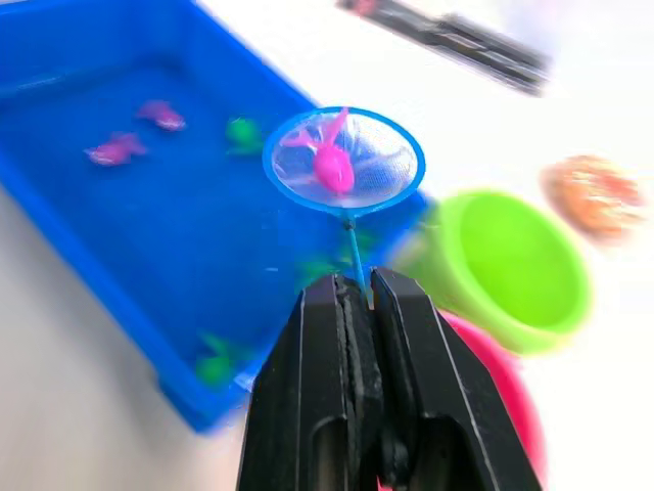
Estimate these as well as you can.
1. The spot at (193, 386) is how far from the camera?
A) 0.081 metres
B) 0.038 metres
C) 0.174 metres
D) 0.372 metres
C
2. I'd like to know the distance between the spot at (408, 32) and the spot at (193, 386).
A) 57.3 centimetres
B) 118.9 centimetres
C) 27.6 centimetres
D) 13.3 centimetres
A
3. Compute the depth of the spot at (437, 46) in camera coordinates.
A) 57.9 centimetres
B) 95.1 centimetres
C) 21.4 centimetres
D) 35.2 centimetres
A
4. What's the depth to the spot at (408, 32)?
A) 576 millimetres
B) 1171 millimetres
A
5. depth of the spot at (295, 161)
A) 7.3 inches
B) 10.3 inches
A
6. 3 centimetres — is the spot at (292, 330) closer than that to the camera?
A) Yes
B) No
B
